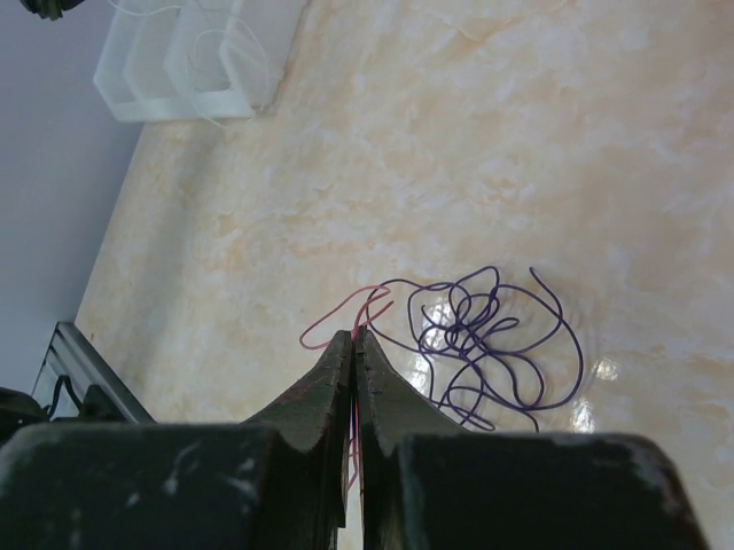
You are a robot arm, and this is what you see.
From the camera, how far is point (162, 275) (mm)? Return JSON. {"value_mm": 575}
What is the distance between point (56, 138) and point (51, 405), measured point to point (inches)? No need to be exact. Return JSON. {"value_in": 16}
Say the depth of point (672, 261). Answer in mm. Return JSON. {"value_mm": 238}
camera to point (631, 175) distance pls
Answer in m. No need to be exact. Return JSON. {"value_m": 0.26}
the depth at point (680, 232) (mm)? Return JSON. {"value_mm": 238}
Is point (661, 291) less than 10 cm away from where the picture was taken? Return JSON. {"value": false}
